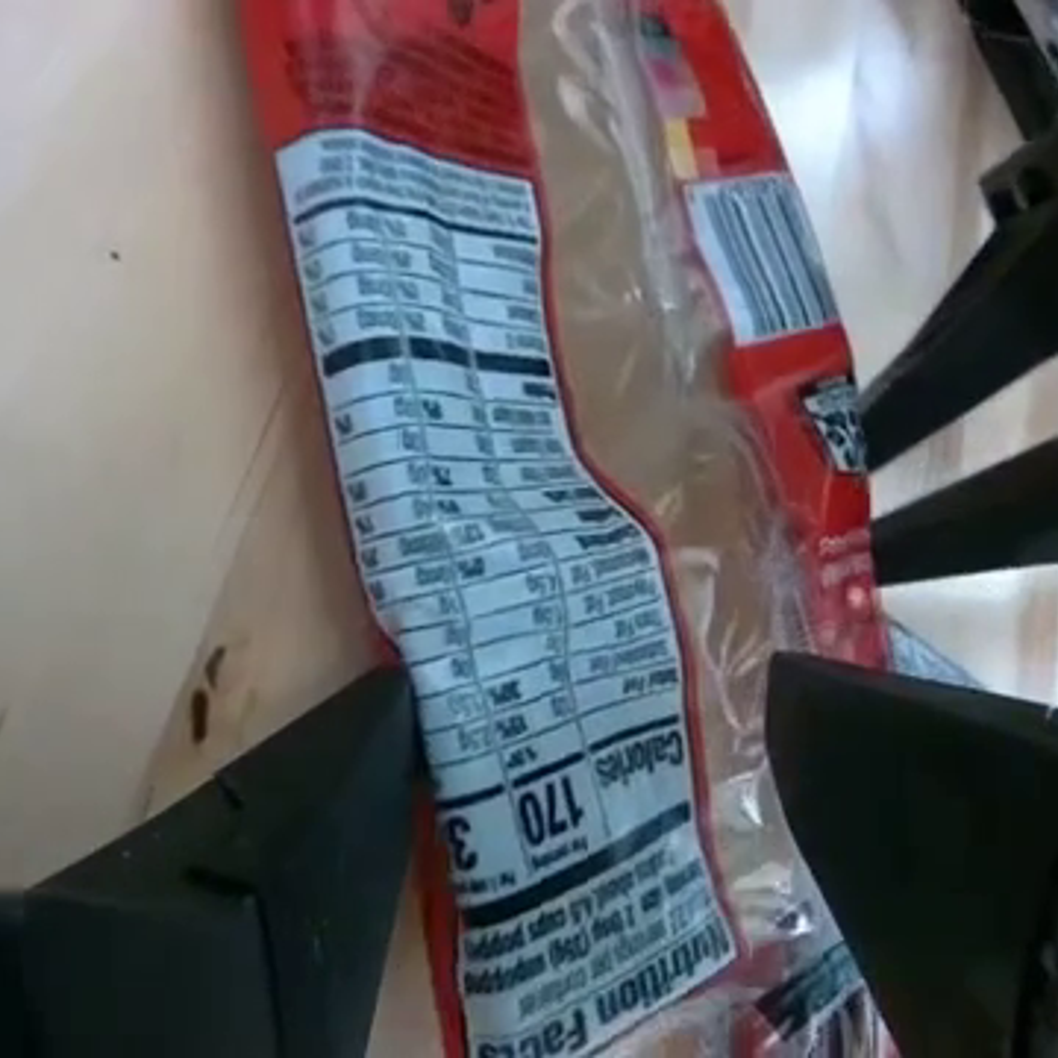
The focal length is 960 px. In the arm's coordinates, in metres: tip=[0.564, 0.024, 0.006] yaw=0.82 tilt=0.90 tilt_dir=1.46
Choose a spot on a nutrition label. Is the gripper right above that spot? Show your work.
Nutrition label: at (509, 571)
Spot straight below the gripper: (578, 703)
Error right in the picture ~ -0.009 m
Error up in the picture ~ 0.015 m
Picture right, in the arm's axes = (cos(yaw), sin(yaw)) = (cos(0.82), sin(0.82)) = (0.682, 0.731)
Picture up, in the arm's axes = (-sin(yaw), cos(yaw)) = (-0.731, 0.682)
Move = error right * picture right + error up * picture up = -0.009 * (0.682, 0.731) + 0.015 * (-0.731, 0.682) = (-0.017, 0.004) m
Target = tip + move = (0.564, 0.024) + (-0.017, 0.004) = (0.547, 0.028) m
Length of the move = sqrt((-0.017)**2 + 0.004**2) = 0.017 m
Lined up (within 0.02 m)? 0.017 < 0.02, so yes
